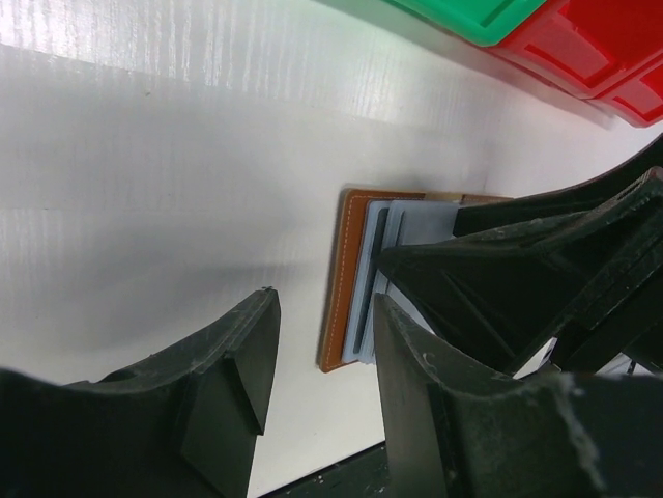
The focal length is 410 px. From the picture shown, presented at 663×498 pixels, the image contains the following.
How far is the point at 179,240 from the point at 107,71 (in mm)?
64

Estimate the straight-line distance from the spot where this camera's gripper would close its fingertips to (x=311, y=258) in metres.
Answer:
0.058

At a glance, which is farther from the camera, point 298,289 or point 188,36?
point 298,289

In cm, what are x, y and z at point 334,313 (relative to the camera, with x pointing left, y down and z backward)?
(0.1, 3.5, -22.2)

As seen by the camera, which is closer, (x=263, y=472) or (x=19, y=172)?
(x=19, y=172)

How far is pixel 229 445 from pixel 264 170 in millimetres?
118

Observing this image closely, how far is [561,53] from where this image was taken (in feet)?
0.717

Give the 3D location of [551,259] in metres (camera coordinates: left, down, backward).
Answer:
(-0.074, 0.004, -0.138)

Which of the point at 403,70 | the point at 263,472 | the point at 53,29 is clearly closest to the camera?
the point at 53,29

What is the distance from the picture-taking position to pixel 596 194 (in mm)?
200

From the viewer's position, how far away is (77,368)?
0.507 ft

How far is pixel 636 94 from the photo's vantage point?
290mm

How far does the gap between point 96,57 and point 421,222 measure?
0.167m

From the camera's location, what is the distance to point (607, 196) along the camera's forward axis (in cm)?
19.6

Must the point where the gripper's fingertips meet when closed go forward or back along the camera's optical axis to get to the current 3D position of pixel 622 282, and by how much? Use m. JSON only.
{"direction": "back", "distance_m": 0.026}

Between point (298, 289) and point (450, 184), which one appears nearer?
point (298, 289)

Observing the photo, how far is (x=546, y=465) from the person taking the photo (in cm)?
3.2

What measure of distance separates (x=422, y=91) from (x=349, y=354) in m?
0.149

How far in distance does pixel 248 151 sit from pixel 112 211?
0.057m

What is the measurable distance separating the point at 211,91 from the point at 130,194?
0.049 meters

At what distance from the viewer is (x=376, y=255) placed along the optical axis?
21.9 cm

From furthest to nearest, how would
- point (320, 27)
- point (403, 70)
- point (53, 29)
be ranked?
point (403, 70) > point (320, 27) > point (53, 29)

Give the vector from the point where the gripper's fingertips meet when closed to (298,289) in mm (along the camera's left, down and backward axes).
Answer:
(14, 5, -58)

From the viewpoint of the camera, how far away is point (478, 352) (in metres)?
0.176

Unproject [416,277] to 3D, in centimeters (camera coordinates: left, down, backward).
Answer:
(-3.9, 1.4, -19.5)

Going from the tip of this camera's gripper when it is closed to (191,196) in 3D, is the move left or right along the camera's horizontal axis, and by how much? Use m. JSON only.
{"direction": "left", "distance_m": 0.053}

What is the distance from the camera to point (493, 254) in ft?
0.518
